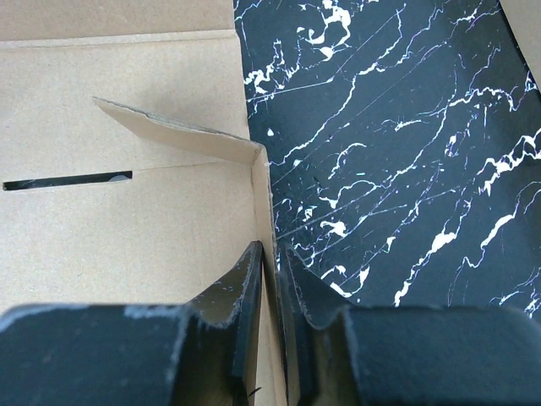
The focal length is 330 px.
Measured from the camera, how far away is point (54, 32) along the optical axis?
0.510 ft

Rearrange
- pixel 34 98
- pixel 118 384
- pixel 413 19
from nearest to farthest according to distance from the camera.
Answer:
pixel 118 384, pixel 34 98, pixel 413 19

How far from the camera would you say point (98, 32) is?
0.160m

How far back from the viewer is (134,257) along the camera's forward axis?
17.0cm

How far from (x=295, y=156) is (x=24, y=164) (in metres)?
0.152

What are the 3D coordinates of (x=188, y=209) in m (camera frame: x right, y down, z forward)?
(-0.045, 0.001, 0.173)

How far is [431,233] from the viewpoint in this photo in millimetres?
268

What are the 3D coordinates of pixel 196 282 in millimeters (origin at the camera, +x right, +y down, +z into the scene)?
(-41, 40, 176)

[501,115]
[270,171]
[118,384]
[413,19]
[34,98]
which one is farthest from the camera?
[501,115]

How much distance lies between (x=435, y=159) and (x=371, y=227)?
8.3cm

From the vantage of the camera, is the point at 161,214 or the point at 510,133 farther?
the point at 510,133

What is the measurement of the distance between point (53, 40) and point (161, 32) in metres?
0.051

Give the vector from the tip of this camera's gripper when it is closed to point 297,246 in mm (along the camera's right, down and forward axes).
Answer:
(18, 8, 78)

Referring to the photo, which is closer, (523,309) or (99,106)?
(99,106)

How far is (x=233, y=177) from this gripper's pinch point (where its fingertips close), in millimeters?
49

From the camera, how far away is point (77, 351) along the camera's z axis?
3.1cm

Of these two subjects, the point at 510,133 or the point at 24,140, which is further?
the point at 510,133

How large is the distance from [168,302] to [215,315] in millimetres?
115

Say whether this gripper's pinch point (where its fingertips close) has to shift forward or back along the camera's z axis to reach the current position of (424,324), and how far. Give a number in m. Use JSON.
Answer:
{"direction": "back", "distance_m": 0.116}

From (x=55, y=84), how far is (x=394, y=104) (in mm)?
221

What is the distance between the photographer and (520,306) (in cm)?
30.7

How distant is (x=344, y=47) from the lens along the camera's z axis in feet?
0.778

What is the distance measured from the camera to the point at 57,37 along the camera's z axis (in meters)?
0.157

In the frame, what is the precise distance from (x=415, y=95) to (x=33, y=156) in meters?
0.259

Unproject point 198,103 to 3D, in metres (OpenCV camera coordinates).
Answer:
(-0.039, -0.054, 0.172)

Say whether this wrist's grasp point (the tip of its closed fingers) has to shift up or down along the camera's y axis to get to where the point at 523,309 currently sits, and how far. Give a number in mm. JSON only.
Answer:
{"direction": "down", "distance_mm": 77}

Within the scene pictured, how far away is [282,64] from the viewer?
0.221 m
